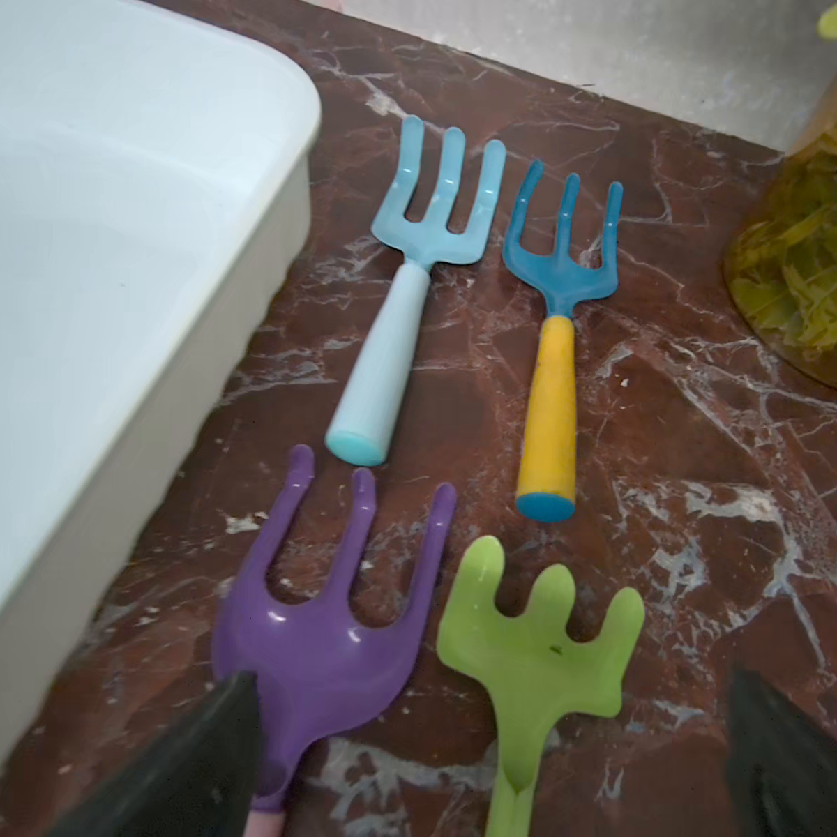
Input: How far must you still advance to be level with the purple rake near [319, 638], in cm? Use a full sentence.
Output: Along the gripper's pointing direction, the purple rake near [319, 638] lies ahead of the fingertips by 5.8 cm.
Input: How far must you still advance to be level with the green rake near [536, 644], in cm? Use a full sentence.
Output: Along the gripper's pointing direction, the green rake near [536, 644] lies ahead of the fingertips by 6.2 cm.
Input: Is the purple rake near [319, 638] sitting left or right of the fingertips? Use a full sentence.
Output: With the gripper as reference, the purple rake near [319, 638] sits to the left.
Input: To get my fingers lined up with the green rake near [536, 644], which way and how far do I move sideways, in cm? Use a full sentence.
Output: The side offset from the fingertips to the green rake near [536, 644] works out to 1.7 cm right.
